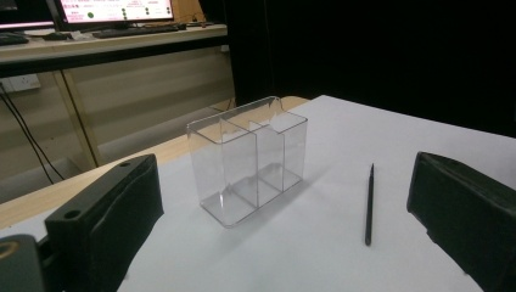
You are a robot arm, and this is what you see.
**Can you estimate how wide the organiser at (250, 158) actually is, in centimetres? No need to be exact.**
13 cm

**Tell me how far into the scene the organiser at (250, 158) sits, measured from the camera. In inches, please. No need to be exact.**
10 in

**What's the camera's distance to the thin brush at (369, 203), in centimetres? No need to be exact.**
30 cm

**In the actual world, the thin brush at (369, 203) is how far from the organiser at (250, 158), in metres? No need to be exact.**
0.15 m

